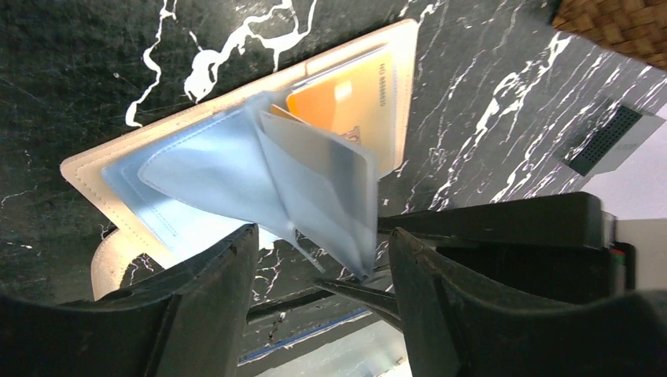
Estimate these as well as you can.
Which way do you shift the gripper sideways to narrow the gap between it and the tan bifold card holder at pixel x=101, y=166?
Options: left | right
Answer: left
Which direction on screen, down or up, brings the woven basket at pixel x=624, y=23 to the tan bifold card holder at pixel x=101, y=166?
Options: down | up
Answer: down
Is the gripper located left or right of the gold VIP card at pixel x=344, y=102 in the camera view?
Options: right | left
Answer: left
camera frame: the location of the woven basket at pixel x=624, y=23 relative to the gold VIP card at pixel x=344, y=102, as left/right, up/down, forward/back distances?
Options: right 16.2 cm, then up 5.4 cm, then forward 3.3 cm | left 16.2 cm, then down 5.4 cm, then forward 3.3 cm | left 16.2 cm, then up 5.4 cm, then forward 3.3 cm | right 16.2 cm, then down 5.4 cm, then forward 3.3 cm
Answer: right 16.2 cm, then up 5.4 cm, then forward 3.3 cm
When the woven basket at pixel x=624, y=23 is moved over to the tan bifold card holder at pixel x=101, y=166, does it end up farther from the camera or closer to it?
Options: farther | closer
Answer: closer
